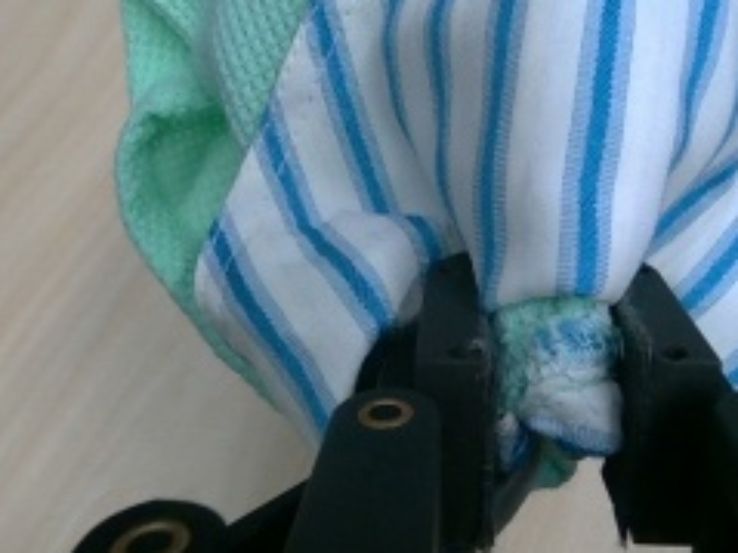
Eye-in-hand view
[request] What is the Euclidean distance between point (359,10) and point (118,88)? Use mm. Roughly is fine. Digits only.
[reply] 196
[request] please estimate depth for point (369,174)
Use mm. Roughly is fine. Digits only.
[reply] 101
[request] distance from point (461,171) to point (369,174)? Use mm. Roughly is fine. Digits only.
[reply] 18
